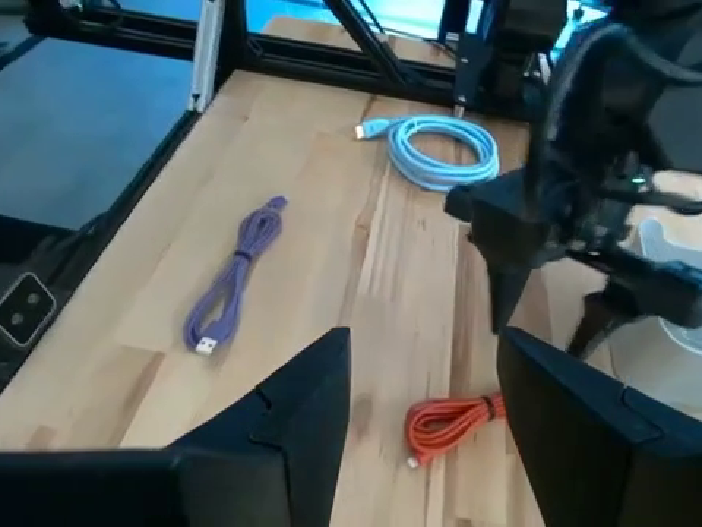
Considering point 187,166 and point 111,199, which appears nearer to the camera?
point 111,199

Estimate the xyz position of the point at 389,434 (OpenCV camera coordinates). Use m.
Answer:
(0.029, 0.123, 0.341)

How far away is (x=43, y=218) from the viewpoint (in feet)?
5.224

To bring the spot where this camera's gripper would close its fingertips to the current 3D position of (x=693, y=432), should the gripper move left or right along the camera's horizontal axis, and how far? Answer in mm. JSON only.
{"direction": "right", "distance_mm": 25}

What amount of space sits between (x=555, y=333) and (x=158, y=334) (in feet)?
1.088

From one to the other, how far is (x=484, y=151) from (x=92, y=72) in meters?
2.188

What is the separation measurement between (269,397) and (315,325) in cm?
32.6

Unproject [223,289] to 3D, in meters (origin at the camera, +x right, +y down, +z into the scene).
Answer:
(-0.107, 0.022, 0.410)

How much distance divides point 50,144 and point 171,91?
532 millimetres

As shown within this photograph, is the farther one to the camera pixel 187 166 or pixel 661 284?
pixel 187 166

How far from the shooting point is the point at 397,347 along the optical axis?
0.387 m

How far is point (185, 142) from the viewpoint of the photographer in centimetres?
54.1

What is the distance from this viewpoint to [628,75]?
0.194 meters

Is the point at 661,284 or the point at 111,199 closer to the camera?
the point at 661,284

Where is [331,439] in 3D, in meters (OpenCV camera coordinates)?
(-0.003, 0.031, 0.083)

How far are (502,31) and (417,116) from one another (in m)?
0.140

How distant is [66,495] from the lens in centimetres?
3.7

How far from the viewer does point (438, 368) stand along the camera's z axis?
1.237 feet

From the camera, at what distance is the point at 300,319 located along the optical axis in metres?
0.400

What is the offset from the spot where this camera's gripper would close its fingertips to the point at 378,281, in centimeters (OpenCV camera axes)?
(0.7, -0.2, 32.2)

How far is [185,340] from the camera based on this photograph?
37.9cm

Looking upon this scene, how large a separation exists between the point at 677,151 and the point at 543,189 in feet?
0.196

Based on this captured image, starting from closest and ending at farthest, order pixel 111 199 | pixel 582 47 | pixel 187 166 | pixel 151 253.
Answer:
1. pixel 582 47
2. pixel 151 253
3. pixel 111 199
4. pixel 187 166

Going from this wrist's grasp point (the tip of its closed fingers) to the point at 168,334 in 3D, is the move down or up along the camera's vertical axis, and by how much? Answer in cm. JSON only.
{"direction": "down", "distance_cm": 3.7}

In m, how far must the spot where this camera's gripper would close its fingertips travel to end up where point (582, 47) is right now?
0.184

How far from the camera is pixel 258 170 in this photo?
0.519 m

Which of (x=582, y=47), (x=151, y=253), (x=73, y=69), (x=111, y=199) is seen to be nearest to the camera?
(x=582, y=47)
